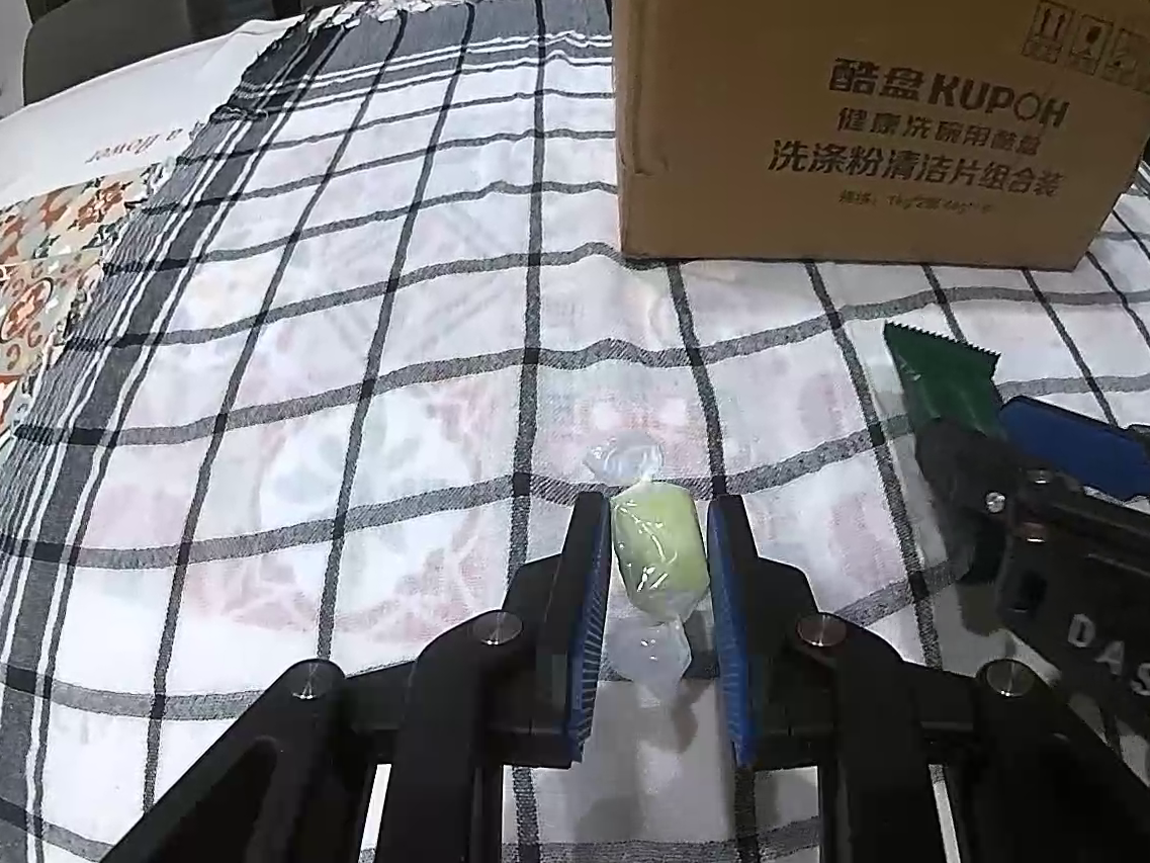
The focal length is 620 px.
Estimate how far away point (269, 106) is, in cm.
35.3
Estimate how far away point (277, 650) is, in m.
0.140
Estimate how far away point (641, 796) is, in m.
0.125
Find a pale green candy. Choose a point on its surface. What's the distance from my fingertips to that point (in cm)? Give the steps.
Where the fingertips would meet: at (656, 517), depth ≈ 13.1 cm
Pale green candy: at (656, 518), depth ≈ 11.8 cm
Ahead = object depth - fingertip depth = 11.8 - 13.1 = -1.3 cm
Right of the fingertips ≈ 0.0 cm
Down from the fingertips ≈ -0.3 cm
Straight-line distance = √(ahead² + right² + down²) = √((-1.3)² + 0.0² + (-0.3)²) = 1.3 cm
